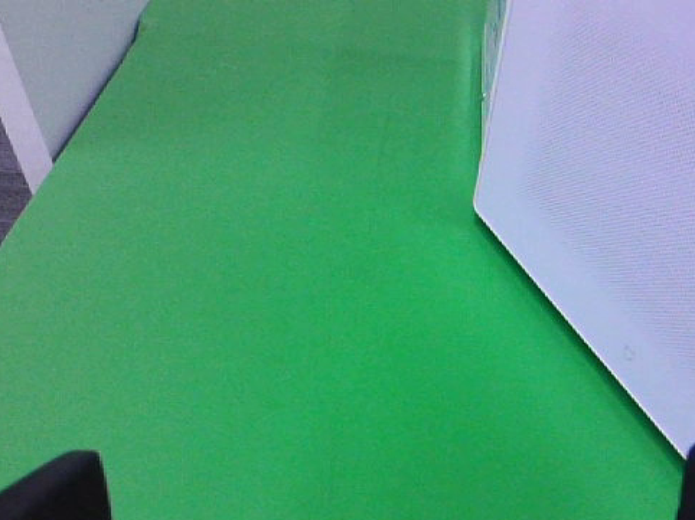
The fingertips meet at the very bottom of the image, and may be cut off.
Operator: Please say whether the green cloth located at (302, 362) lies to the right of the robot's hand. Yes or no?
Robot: no
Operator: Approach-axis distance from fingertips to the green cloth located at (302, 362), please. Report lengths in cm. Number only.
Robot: 32.2
